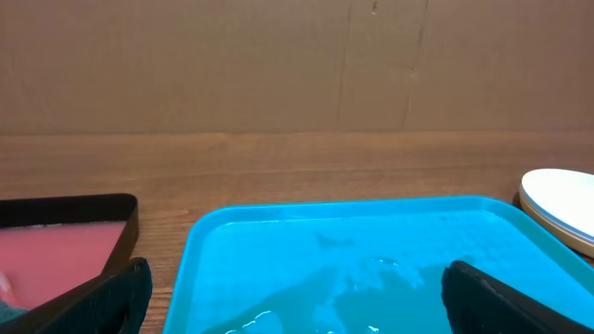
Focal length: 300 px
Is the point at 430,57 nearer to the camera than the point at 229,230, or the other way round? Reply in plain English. The point at 229,230 is the nearer one.
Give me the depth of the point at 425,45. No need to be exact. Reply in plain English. Approximately 57 cm.
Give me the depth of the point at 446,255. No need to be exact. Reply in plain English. I'd estimate 33 cm.
